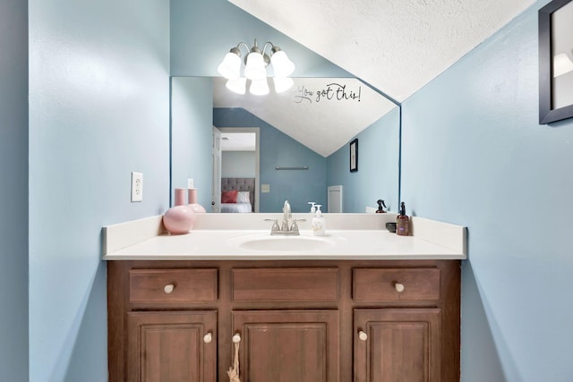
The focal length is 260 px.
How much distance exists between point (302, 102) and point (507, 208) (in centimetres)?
108

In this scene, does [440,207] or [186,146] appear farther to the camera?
[186,146]

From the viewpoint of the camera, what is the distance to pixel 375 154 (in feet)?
4.96

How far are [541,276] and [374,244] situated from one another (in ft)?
1.70

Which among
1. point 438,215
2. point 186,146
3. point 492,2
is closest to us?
point 492,2

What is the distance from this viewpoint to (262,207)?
1505 millimetres

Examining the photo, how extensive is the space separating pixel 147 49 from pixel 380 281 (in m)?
1.40

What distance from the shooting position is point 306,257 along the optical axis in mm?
938

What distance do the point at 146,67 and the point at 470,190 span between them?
1.42 metres

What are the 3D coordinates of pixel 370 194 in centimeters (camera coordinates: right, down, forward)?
(48, 2, 151)

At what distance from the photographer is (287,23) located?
53.6 inches

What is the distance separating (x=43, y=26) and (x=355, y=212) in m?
1.41

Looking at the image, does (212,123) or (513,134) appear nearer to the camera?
(513,134)

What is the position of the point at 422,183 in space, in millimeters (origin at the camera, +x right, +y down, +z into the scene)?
(648, -34, 1264)

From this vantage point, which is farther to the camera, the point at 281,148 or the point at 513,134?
the point at 281,148

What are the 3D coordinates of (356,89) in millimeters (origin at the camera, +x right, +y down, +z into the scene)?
(395, -569, 1488)

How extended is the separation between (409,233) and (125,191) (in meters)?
1.29

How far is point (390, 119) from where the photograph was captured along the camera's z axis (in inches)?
58.2

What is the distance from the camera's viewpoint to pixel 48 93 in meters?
0.68

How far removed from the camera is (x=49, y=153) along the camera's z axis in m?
0.69

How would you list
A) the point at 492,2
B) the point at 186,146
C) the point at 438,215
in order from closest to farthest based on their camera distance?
the point at 492,2, the point at 438,215, the point at 186,146

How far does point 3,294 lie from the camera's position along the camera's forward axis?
628 mm

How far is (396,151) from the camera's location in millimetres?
1480
